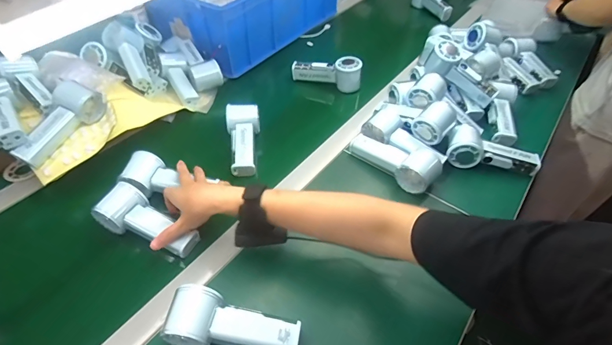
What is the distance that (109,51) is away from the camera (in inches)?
28.73

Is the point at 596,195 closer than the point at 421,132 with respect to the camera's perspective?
No

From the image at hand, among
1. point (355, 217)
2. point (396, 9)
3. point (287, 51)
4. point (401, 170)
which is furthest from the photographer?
point (396, 9)

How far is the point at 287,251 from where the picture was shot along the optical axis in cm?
56.0

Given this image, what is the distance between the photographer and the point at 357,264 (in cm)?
52.6

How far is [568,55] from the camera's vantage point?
1030 mm

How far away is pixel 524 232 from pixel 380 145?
349mm

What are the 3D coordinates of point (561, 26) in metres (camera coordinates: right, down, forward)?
(0.681, -0.387, 0.952)

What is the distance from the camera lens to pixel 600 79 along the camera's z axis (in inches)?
30.91

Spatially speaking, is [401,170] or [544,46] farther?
[544,46]

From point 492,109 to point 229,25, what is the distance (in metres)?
0.565

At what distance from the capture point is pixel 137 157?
0.577 meters

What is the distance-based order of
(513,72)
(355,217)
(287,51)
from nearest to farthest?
(355,217)
(513,72)
(287,51)

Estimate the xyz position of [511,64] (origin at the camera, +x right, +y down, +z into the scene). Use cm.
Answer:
(47.8, -25.1, 83.2)

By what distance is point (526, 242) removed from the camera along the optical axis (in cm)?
28.5

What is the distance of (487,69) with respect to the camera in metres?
0.723

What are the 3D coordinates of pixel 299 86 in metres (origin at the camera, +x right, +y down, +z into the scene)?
(-0.015, -0.206, 0.858)

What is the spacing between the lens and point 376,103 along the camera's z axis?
2.452ft

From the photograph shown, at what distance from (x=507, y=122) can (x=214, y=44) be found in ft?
2.065

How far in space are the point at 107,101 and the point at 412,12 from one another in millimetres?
998

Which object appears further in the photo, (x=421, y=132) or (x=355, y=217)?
(x=421, y=132)

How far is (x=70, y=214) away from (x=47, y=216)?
0.040 metres

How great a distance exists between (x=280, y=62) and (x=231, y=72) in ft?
0.747
